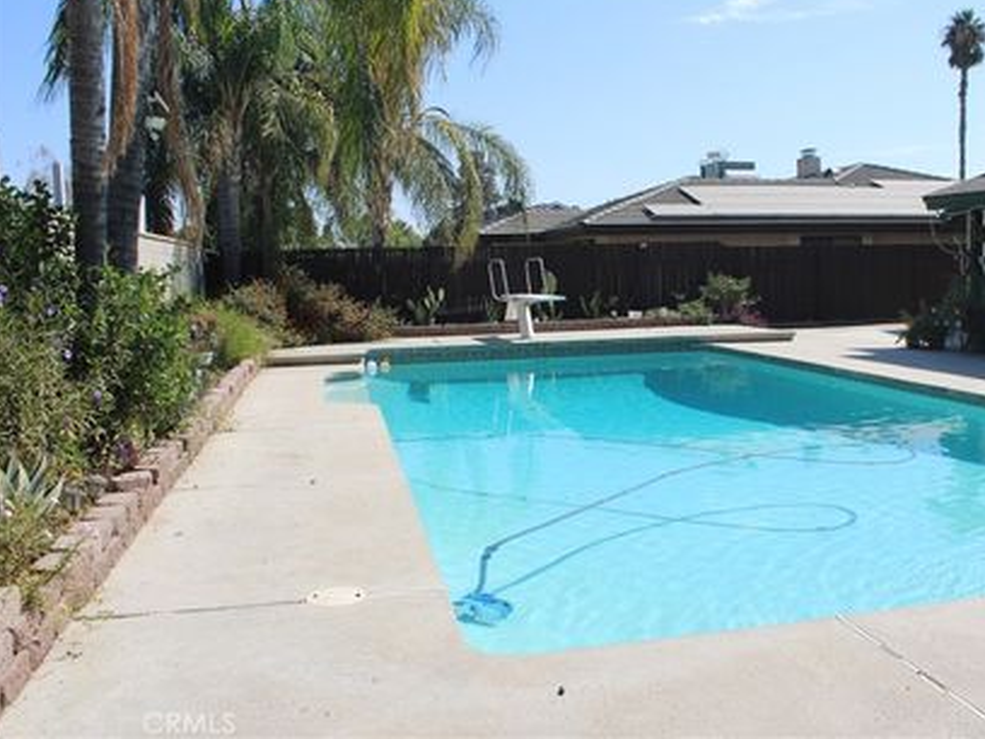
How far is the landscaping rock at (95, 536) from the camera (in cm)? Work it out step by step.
Opposite edges: (72, 530), (113, 530)
Real size ~ 18.1 cm
Apparent size = 113 - 72 = 41 px
Focal length ~ 970 px
Depth = focal length * real size / apparent size = 970 * 18.1 / 41 = 428.2 cm
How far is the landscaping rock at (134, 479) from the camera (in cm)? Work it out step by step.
Opposite edges: (112, 485), (153, 477)
Real size ~ 23.0 cm
Apparent size = sqrt((153 - 112)**2 + (485 - 477)**2) = 42 px
Depth = focal length * real size / apparent size = 970 * 23.0 / 42 = 531.2 cm
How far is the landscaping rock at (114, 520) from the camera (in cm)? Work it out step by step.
Opposite edges: (82, 518), (132, 520)
Real size ~ 24.1 cm
Apparent size = sqrt((132 - 82)**2 + (520 - 518)**2) = 50 px
Depth = focal length * real size / apparent size = 970 * 24.1 / 50 = 467.5 cm
